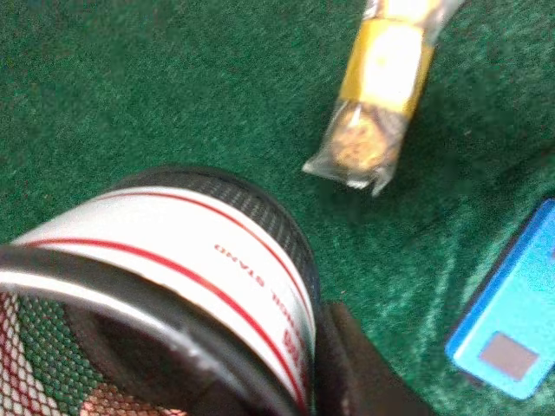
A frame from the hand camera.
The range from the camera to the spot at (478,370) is 303 mm.
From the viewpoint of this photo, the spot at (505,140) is 306 mm away.
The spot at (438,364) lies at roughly 321 mm from the camera.
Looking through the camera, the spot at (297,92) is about 328 mm away.
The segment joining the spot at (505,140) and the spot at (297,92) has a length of 126 mm.
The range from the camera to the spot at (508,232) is 308 mm.
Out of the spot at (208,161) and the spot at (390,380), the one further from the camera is the spot at (208,161).
